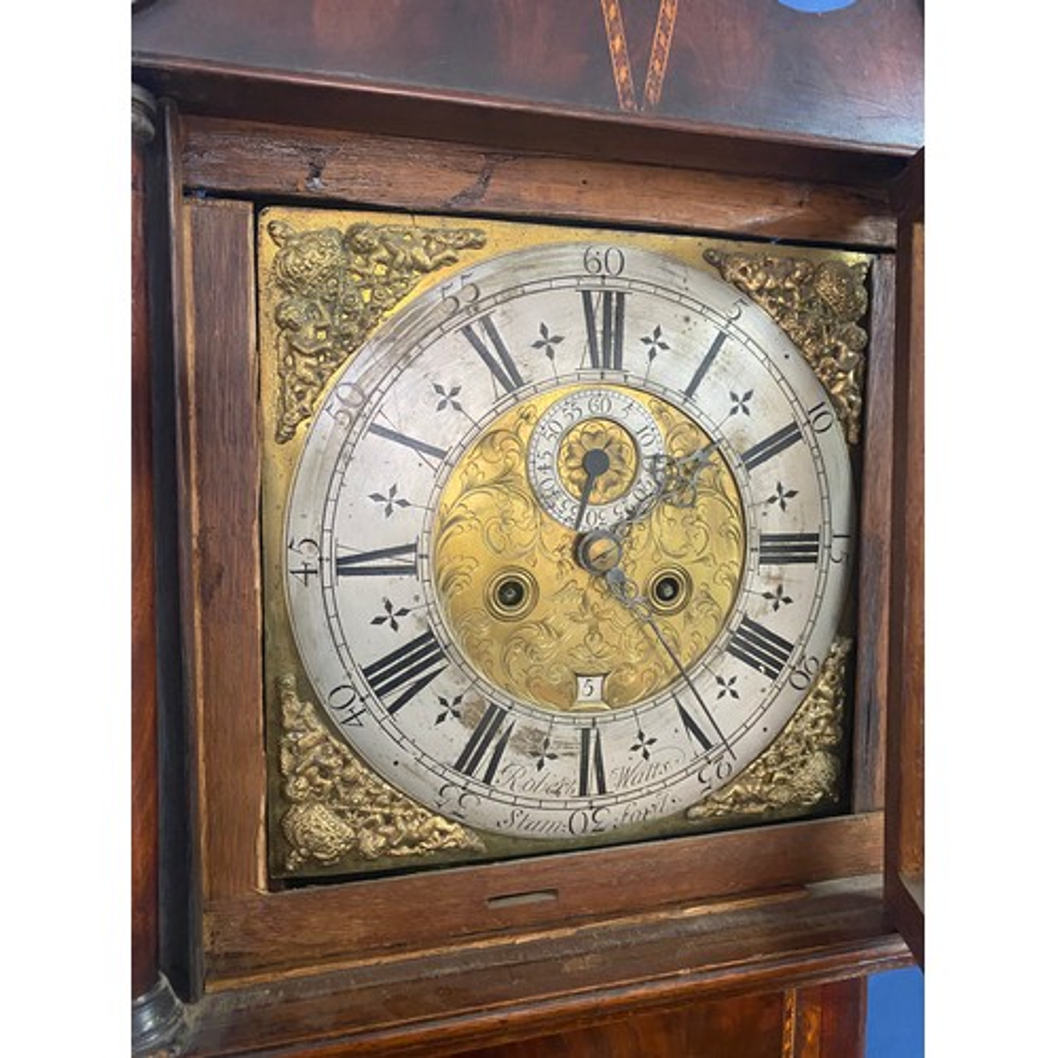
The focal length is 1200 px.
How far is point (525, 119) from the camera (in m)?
0.543
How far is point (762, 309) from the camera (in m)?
0.615
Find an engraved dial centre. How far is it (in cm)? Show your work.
Location: (563, 568)
Edge pixels: (538, 703), (631, 390)
Size in the image = sqrt((631 - 538)^2 + (703 - 390)^2) = 327 px
Physical size: about 16.2 cm
Distance from the camera = focal length * physical size / size in the image = 1200 * 16.2 / 327 = 59.4 cm
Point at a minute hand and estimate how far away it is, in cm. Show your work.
Location: (652, 625)
Edge pixels: (610, 570), (733, 756)
Size in the image = sqrt((733 - 610)^2 + (756 - 570)^2) = 223 px
Physical size: about 11.1 cm
Distance from the camera = focal length * physical size / size in the image = 1200 * 11.1 / 223 = 59.7 cm
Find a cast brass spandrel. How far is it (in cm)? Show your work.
Location: (348, 800)
Edge pixels: (280, 748), (477, 851)
Size in the image = sqrt((477 - 280)^2 + (851 - 748)^2) = 222 px
Physical size: about 10.6 cm
Distance from the camera = focal length * physical size / size in the image = 1200 * 10.6 / 222 = 57.3 cm
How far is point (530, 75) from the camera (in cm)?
54.0
